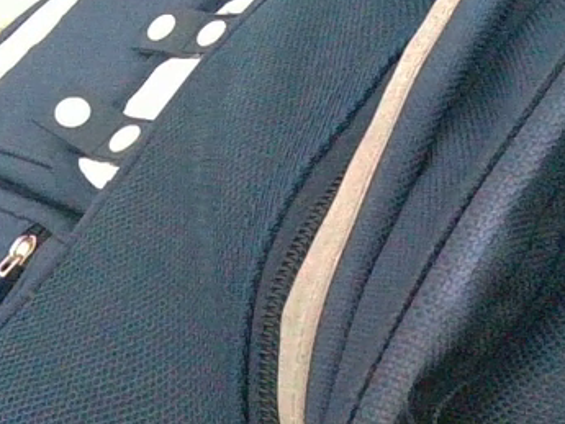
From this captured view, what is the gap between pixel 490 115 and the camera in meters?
0.09

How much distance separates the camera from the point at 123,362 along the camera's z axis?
0.430ft

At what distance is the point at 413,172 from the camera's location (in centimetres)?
8.5

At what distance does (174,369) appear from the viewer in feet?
0.41

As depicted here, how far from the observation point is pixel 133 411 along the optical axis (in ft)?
0.41

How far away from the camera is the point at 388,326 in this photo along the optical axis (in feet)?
0.24

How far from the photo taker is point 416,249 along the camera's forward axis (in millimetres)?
78

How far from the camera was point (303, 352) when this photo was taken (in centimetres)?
9.2

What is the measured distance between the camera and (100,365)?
0.13m
